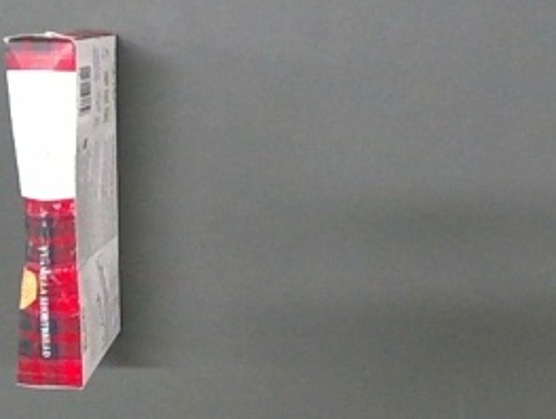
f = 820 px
Prompt: i need the depth for the surface at (x=263, y=394)
(A) 57.2 cm (B) 40.1 cm
Response: A

Prompt: i need the depth for the surface at (x=210, y=314)
(A) 163.2 cm (B) 56.1 cm (C) 114.3 cm (D) 80.1 cm
Response: B

Prompt: i need the depth for the surface at (x=316, y=166)
(A) 53.6 cm (B) 86.7 cm
Response: A

Prompt: i need the depth for the surface at (x=244, y=310)
(A) 55.9 cm (B) 80.7 cm
Response: A

Prompt: i need the depth for the surface at (x=201, y=246)
(A) 39.0 cm (B) 55.0 cm
Response: B

